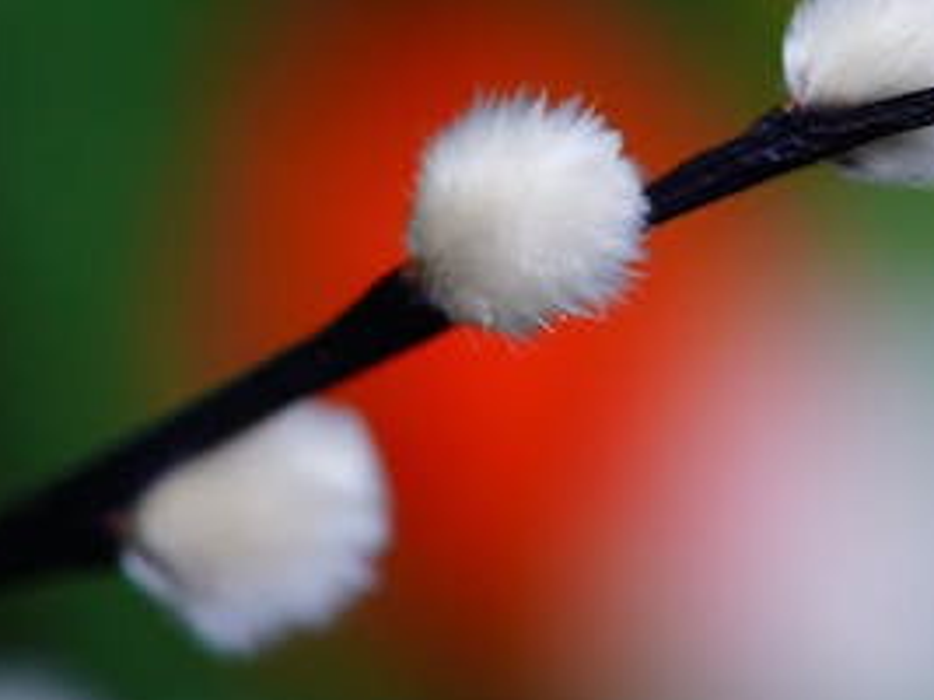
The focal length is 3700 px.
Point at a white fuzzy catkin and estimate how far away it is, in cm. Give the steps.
Pixel: (264, 530)
Endpoints: (155, 596), (379, 460)
Size in the image = √((379 − 155)² + (596 − 460)²) = 262 px
True size ≈ 1.5 cm
Distance = focal length × true size ÷ size in the image = 3700 × 1.5 ÷ 262 = 21.2 cm
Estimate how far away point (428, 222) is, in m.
0.20
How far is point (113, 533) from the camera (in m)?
0.21
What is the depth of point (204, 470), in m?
0.21
